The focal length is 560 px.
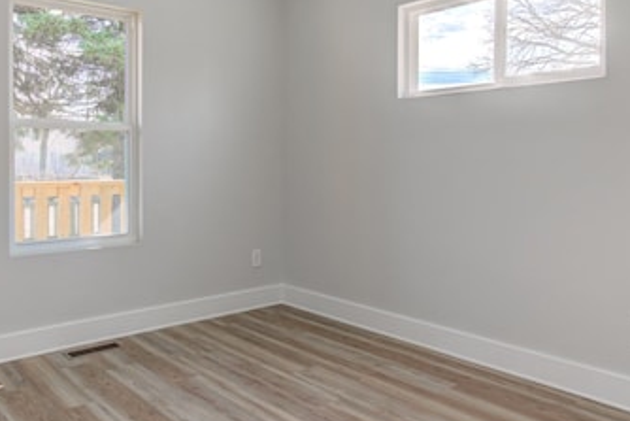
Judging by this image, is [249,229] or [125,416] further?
[249,229]

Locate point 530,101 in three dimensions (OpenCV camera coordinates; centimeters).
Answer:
(112, -58, 299)

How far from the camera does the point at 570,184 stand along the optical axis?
9.43 feet

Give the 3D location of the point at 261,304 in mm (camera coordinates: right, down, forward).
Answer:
(-429, 717, 4460)

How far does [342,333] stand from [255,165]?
142 centimetres

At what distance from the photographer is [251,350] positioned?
138 inches

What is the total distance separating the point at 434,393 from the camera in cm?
293

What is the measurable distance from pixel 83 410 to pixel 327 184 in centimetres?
223

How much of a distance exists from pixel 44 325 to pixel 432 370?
2261 mm

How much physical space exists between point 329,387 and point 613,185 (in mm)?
1687

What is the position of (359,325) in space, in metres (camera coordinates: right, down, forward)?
(0.29, 0.77, 4.01)

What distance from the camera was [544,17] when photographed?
2.95m

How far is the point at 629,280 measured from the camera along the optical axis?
8.97ft

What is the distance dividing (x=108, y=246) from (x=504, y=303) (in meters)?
2.41

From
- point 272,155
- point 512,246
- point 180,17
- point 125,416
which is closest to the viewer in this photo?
point 125,416

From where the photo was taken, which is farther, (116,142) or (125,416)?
(116,142)

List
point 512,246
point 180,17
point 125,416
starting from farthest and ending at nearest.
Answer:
1. point 180,17
2. point 512,246
3. point 125,416

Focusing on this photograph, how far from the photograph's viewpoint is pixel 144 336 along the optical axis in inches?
145

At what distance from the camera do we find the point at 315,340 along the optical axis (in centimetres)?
370

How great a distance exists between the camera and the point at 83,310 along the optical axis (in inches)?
139

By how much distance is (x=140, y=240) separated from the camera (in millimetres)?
3745

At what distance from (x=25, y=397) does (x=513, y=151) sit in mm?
2764

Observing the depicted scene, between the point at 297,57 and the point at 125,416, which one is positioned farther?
the point at 297,57
